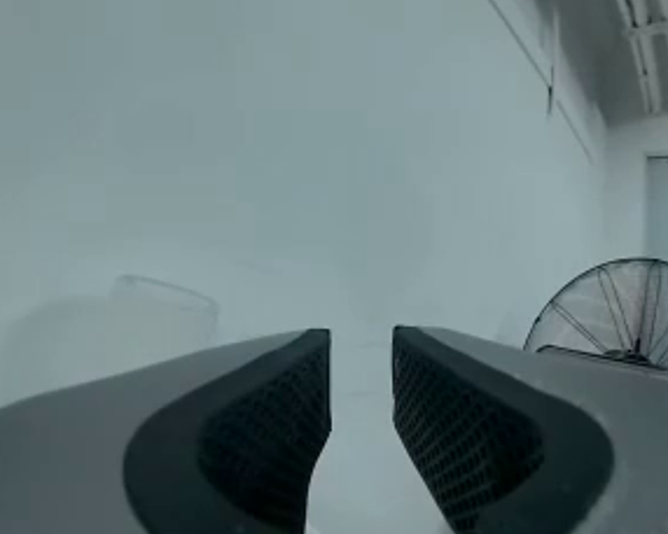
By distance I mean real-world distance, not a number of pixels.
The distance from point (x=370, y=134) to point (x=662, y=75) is 93.8 in.
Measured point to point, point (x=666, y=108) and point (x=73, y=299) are 125.9 in apart.
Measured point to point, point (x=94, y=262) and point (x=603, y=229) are 105.5 in apart.
